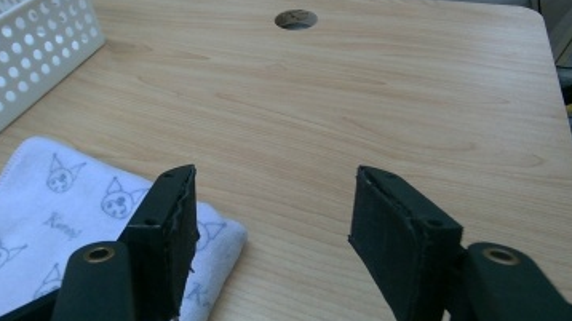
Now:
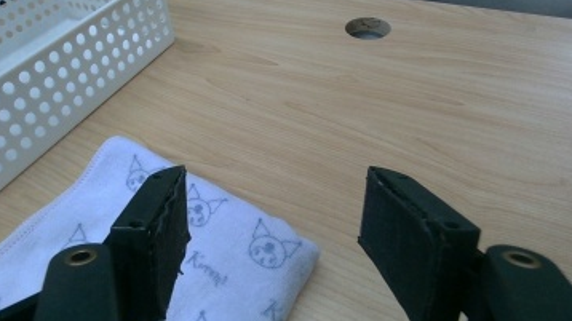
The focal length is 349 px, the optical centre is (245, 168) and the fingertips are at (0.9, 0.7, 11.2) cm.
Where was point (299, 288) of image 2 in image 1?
[228, 270]
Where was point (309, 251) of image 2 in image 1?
[234, 232]
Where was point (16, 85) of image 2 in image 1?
out of view
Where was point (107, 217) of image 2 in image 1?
[27, 221]
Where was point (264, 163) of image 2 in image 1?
[195, 154]
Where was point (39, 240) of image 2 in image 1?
out of view
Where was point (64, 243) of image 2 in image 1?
out of view
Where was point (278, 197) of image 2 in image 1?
[209, 185]
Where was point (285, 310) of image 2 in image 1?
[211, 293]
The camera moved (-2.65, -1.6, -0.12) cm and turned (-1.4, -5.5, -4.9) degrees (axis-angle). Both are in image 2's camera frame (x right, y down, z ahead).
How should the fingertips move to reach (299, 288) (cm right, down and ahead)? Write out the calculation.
In image 1: (228, 270)
Lens distortion: small
Without the rotation = (228, 270) rotated by (1.4, 5.5, 4.9) degrees = (253, 260)
Parallax in x = 253 - 299 = -46 px
Pixels from centre = 253 - 245 = 8 px
Depth = (focal length * move right - pixels from centre * move ahead) / parallax = (349 * (-2.65) - 8 * (-0.12)) / (-46) = (-924.85 - (-0.96)) / (-46) = -923.89 / (-46) = 20.1 cm
Right of the camera = (x - centre x) * depth / focal length = (299 - 245) * 20.1 / 349 = 3.1 cm
Down from the camera = (y - centre y) * depth / focal length = (288 - 168) * 20.1 / 349 = 6.9 cm
From the fingertips = (right, down, depth) - fingertips = (3.1, 6.9, 20.1) - (0.9, 0.7, 11.2) = (2.2, 6.2, 8.9) cm
If I closed now, would that point be between the fingertips? no
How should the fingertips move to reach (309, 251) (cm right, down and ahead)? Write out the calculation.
In image 1: (234, 232)
Lens distortion: small
Without the rotation = (234, 232) rotated by (1.4, 5.5, 4.9) degrees = (262, 224)
Parallax in x = 262 - 309 = -47 px
Pixels from centre = 262 - 245 = 17 px
Depth = (focal length * move right - pixels from centre * move ahead) / parallax = (349 * (-2.65) - 17 * (-0.12)) / (-47) = (-924.85 - (-2.04)) / (-47) = -922.81 / (-47) = 19.6 cm
Right of the camera = (x - centre x) * depth / focal length = (309 - 245) * 19.6 / 349 = 3.6 cm
Down from the camera = (y - centre y) * depth / focal length = (251 - 168) * 19.6 / 349 = 4.7 cm
From the fingertips = (right, down, depth) - fingertips = (3.6, 4.7, 19.6) - (0.9, 0.7, 11.2) = (2.7, 4.0, 8.4) cm
If I closed now, would that point be between the fingertips? no
